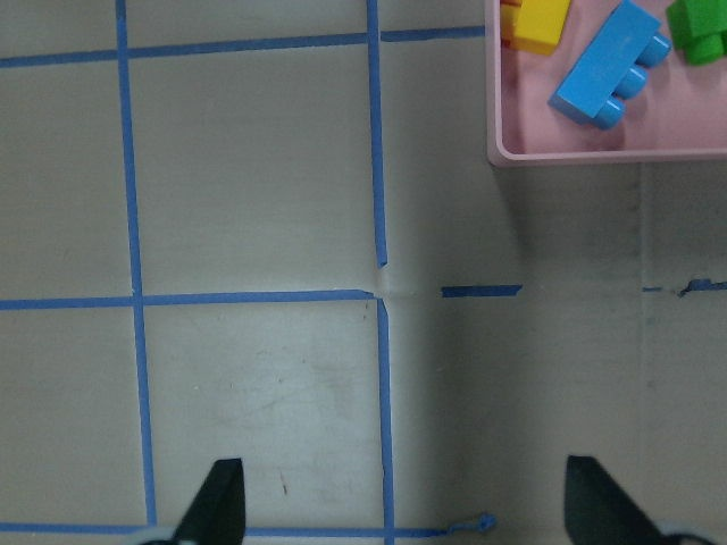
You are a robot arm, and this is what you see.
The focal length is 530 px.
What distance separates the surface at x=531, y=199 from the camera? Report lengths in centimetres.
48
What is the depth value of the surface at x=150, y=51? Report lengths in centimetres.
50
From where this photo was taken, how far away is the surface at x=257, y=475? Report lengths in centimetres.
52
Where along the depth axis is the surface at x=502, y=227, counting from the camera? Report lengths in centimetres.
48
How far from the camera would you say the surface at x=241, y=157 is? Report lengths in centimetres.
50
